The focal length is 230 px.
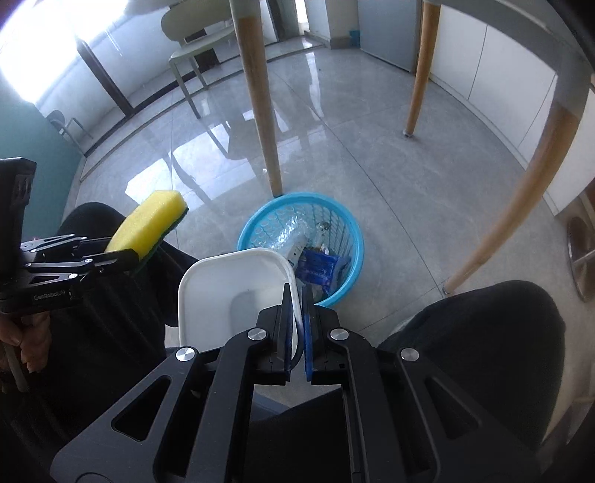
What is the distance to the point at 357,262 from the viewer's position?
434 mm

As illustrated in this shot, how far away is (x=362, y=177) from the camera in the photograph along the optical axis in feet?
2.61

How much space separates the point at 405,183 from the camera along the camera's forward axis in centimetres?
75.4

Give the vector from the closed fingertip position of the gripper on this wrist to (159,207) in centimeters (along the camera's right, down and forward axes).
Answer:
(-12.0, -6.1, 4.3)

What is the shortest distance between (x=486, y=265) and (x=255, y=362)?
83.0cm

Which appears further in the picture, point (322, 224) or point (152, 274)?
point (322, 224)

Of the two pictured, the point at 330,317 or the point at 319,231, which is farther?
the point at 319,231

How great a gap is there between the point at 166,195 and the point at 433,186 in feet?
2.75

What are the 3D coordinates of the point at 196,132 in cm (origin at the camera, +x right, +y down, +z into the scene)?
(-56.9, -58.4, 111.4)

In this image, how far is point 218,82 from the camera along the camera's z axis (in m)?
1.34

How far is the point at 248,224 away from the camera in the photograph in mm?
507

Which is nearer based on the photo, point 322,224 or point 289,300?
point 289,300

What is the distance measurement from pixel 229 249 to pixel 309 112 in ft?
2.43

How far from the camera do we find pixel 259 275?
11.9 cm

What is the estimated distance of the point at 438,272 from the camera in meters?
0.61

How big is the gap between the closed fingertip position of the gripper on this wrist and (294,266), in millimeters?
422

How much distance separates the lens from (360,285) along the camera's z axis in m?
0.65

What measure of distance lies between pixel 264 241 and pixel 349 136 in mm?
612

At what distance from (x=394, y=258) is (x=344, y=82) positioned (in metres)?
1.02

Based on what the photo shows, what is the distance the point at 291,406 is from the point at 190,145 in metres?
1.25

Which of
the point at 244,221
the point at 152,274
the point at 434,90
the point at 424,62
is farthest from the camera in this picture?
the point at 434,90

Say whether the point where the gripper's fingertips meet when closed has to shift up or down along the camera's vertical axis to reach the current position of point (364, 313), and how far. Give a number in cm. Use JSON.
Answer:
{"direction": "down", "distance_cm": 18.6}

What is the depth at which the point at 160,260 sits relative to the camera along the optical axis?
350mm

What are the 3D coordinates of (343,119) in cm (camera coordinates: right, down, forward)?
(21.0, -52.8, 93.7)

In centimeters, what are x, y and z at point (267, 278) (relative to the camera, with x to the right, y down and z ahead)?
(-1.6, 2.3, 12.0)

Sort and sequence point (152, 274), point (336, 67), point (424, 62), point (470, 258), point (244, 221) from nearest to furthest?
point (152, 274) < point (470, 258) < point (424, 62) < point (244, 221) < point (336, 67)

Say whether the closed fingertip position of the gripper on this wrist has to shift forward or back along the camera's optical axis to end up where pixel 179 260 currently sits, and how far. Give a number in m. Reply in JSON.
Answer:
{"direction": "forward", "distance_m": 0.317}
